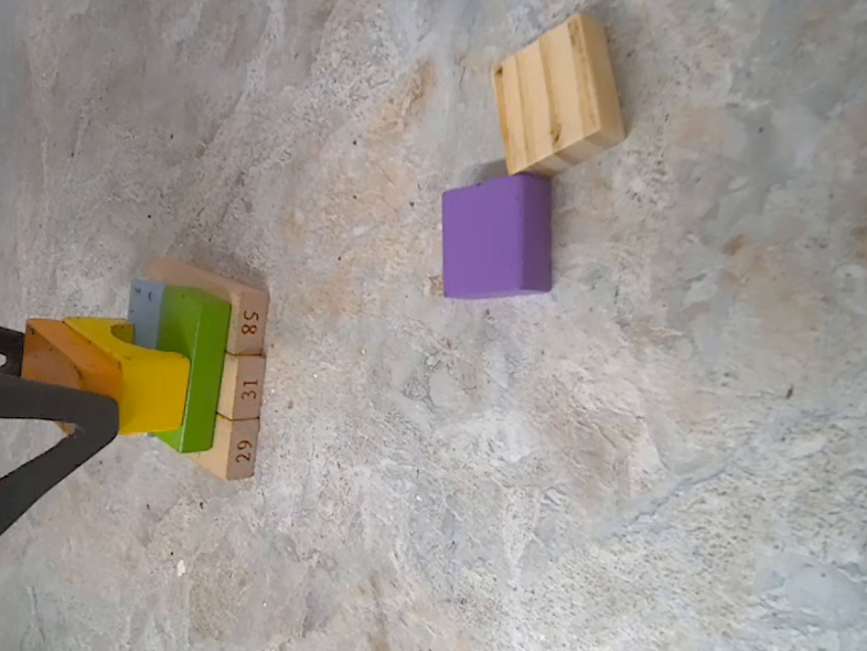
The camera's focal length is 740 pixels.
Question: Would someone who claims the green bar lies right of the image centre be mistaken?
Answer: yes

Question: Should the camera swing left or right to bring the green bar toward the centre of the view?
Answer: left

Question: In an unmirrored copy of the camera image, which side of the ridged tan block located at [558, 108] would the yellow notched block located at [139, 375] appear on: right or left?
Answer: left

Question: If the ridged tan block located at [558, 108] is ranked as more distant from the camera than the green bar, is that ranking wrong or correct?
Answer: wrong

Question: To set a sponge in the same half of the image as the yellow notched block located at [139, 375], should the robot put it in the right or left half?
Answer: left

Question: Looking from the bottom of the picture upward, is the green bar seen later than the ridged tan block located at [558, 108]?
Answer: no

